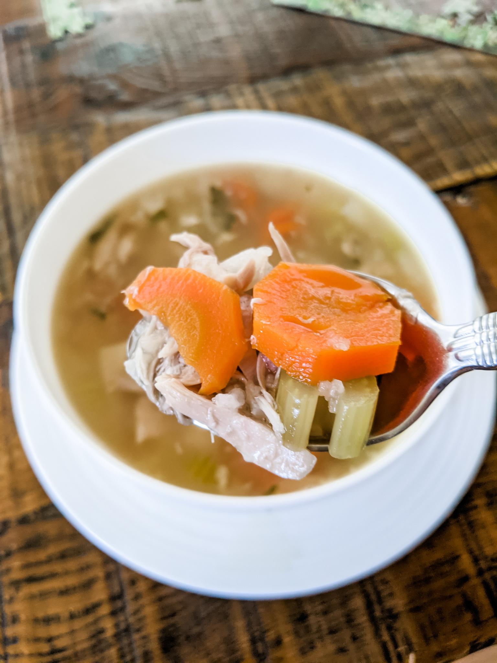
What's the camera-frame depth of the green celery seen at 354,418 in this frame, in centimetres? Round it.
13cm

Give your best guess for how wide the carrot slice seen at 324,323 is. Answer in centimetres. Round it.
3cm

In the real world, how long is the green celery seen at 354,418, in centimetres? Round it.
2cm

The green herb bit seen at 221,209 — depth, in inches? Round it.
8in

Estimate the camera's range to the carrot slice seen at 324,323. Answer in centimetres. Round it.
13cm

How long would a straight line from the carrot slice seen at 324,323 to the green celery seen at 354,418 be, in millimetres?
21mm

